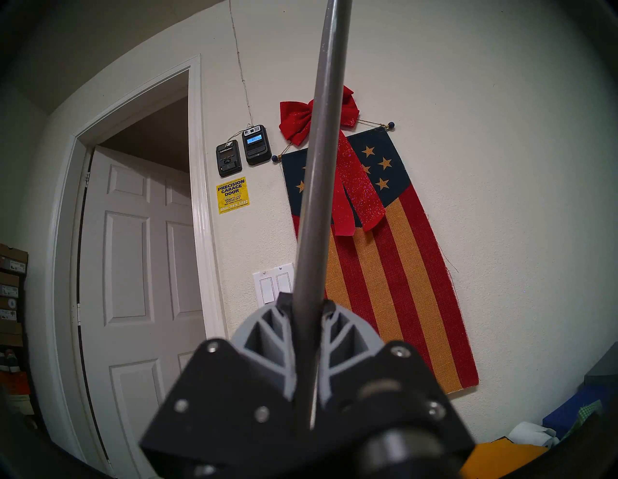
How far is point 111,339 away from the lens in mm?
183

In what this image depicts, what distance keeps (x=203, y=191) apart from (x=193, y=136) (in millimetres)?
70

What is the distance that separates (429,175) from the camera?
6.95 inches

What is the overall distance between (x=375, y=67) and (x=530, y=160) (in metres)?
0.17

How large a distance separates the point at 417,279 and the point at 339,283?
5.3cm

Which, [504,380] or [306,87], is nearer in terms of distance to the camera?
[504,380]

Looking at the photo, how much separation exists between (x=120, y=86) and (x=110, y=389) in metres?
0.40

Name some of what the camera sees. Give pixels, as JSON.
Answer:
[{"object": "long slim grey shoehorn bar", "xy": [318, 167]}]

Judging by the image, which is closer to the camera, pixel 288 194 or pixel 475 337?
pixel 475 337

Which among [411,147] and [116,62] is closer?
[411,147]

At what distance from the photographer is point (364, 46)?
0.23m

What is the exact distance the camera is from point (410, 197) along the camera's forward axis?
171 mm

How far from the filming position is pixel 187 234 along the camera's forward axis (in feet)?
0.97

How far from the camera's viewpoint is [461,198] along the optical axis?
167 millimetres

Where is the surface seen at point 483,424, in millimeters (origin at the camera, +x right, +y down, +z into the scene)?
(120, 127, 125)

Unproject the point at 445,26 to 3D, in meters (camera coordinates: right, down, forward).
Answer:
(0.165, -0.254, 0.222)

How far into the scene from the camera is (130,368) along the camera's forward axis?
0.18 m

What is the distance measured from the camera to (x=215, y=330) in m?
0.18
